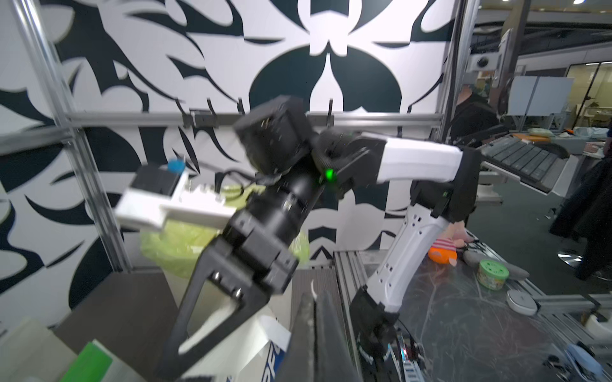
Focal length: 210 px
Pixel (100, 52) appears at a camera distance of 52 centimetres.
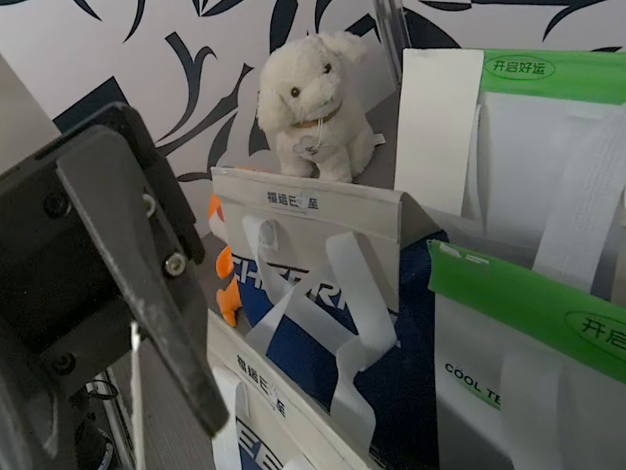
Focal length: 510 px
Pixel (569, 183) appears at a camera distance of 33 centimetres.
